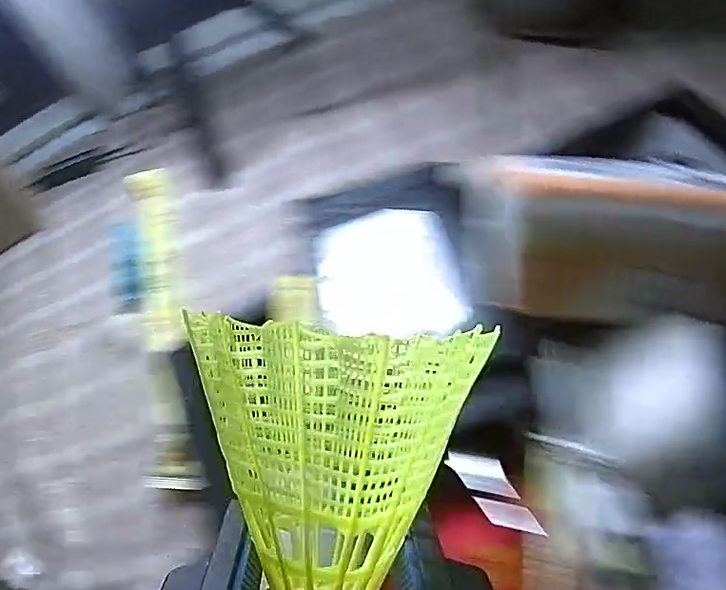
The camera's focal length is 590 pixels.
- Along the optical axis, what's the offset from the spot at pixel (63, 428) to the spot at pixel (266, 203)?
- 56 millimetres
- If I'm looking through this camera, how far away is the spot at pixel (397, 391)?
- 99 millimetres
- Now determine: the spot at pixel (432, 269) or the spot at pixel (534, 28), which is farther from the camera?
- The spot at pixel (534, 28)
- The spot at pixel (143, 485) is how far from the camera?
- 278 millimetres
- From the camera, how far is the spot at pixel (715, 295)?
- 165 millimetres
